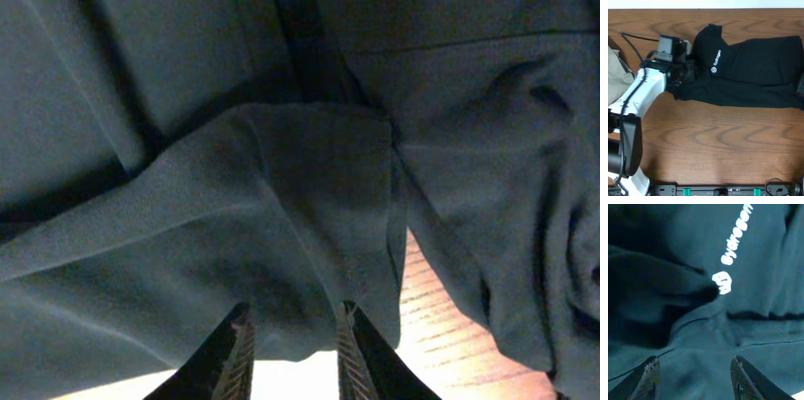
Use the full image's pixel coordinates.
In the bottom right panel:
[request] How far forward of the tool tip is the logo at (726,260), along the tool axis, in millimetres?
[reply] Depth-wise, along the approach, the logo at (726,260) lies in front of the fingers by 119mm.
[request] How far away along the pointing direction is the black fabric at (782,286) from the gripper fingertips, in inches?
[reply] For the fingertips to be even with the black fabric at (782,286), the arm must advance 6.0in.
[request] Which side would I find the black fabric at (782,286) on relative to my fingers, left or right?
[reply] From the hand's current position, the black fabric at (782,286) is to the right.
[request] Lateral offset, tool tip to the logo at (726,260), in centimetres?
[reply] The side offset from the fingertips to the logo at (726,260) works out to 3.3cm right.
